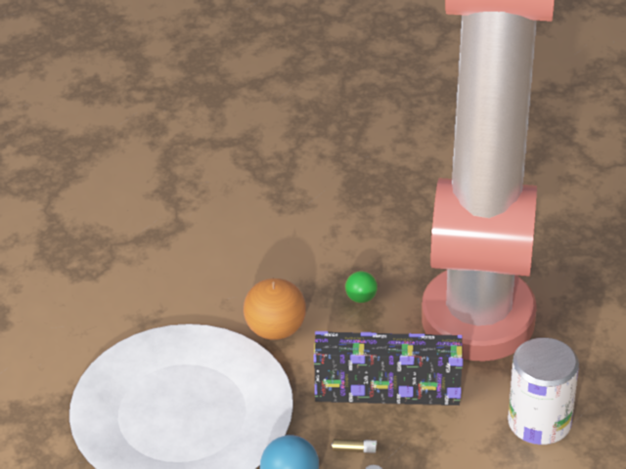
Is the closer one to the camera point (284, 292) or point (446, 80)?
point (284, 292)

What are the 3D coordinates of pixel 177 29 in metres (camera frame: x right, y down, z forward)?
(-0.202, -0.305, 2.653)

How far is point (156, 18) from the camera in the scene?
2.67 m

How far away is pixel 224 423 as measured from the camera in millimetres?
2093

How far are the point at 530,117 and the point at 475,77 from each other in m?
0.53

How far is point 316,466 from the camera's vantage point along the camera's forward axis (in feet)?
6.54

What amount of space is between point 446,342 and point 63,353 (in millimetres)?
476

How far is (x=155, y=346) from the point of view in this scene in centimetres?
217.4

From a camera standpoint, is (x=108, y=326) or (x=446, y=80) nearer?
(x=108, y=326)

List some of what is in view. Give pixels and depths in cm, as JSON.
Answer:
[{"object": "battery", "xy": [354, 446], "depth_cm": 205.3}, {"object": "can", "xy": [543, 391], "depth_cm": 199.6}]

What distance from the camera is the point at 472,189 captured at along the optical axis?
80.07 inches

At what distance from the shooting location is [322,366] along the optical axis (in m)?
2.08

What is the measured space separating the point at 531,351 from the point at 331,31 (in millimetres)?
788

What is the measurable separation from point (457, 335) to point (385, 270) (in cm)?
22.5

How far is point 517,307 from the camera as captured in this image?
2.18 meters

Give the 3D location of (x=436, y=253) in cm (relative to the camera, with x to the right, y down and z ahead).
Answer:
(14.4, 2.2, 206.5)

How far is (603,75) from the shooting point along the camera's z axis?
2554mm
